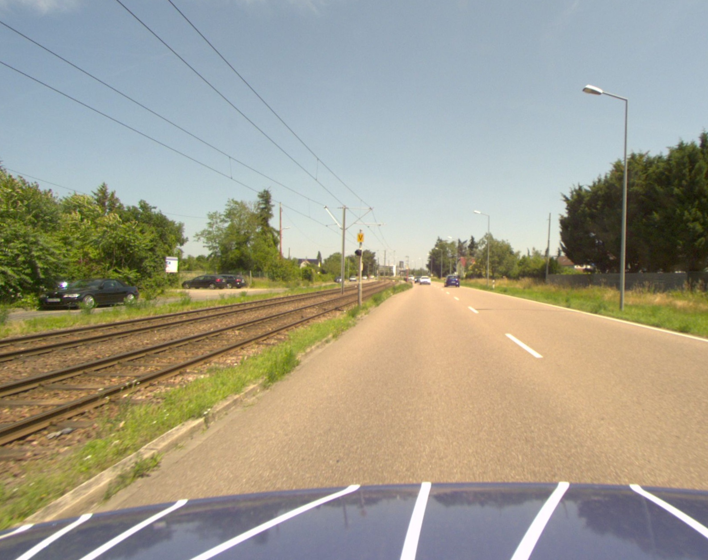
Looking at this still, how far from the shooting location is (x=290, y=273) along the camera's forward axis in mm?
57064

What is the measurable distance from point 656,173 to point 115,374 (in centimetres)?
2947

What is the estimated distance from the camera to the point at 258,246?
235ft

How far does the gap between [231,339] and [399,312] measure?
27.7 ft

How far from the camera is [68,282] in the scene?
23.1m

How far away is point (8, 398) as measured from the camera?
6.18 metres

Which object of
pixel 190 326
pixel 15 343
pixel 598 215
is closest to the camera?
pixel 15 343

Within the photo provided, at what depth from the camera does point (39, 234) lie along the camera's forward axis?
19.6 m

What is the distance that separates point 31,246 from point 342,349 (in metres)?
17.2

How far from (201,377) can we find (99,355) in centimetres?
337

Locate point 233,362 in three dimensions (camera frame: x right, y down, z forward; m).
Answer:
(-2.22, 1.60, 8.47)

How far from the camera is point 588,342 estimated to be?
896 centimetres

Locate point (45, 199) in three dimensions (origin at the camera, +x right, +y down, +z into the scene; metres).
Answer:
(-13.98, -3.77, 22.05)

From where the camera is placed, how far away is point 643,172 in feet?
82.0

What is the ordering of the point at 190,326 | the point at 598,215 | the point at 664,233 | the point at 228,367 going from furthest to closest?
the point at 598,215, the point at 664,233, the point at 190,326, the point at 228,367

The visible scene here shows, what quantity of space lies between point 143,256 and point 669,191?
33265mm

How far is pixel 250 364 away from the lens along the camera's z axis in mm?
7952

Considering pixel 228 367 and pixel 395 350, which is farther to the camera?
pixel 395 350

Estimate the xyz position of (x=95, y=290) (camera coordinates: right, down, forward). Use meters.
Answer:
(-11.08, 0.46, 20.47)

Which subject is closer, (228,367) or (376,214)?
(228,367)

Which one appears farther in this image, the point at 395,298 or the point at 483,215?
the point at 483,215

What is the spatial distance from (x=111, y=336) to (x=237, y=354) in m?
5.34

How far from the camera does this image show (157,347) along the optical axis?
10.3m
